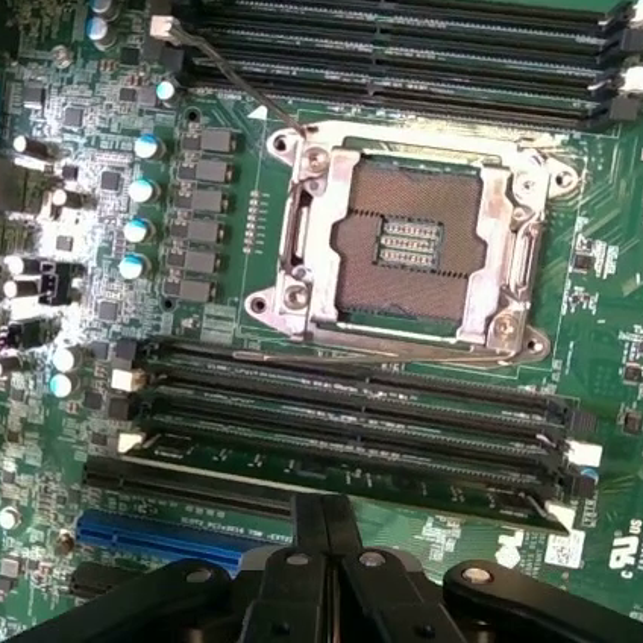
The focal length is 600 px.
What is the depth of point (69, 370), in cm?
21.2
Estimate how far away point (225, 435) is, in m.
0.212
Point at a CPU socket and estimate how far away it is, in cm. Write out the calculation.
Position in the image: (414, 225)
Endpoints: (283, 227), (536, 261)
Apparent size = sqrt((536 - 283)^2 + (261 - 227)^2) = 255 px
Real size ≈ 8.3 cm
Distance from the camera = focal length * real size / apparent size = 600 * 8.3 / 255 = 19.5 cm
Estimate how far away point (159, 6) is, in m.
0.201
